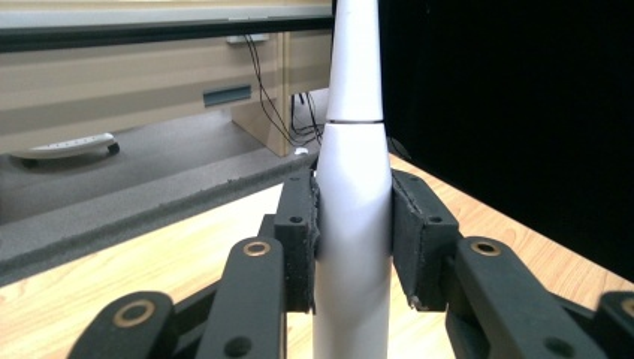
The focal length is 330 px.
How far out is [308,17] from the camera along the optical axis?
111.7 centimetres

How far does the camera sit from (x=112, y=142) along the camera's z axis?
1650 millimetres

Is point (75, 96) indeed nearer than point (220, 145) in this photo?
Yes

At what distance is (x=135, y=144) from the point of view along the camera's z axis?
1.763 m

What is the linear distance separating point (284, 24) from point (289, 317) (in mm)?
996

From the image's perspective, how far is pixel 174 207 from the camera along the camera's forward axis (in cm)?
136.4

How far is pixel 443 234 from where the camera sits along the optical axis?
0.075 metres

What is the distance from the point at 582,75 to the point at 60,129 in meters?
1.469

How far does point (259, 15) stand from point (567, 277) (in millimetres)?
1252

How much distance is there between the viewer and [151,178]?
4.927 feet

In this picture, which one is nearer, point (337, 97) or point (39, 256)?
point (337, 97)

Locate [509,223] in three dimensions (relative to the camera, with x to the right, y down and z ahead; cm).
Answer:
(24.1, 5.5, 40.6)

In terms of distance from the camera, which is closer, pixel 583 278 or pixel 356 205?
pixel 356 205

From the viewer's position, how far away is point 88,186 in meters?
1.434

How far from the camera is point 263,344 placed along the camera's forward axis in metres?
0.047

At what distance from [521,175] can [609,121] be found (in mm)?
211

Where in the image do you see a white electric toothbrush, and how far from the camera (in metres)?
(353, 195), 0.093 metres

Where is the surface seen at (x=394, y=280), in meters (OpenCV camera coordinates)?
(0.076, 0.100, 0.321)
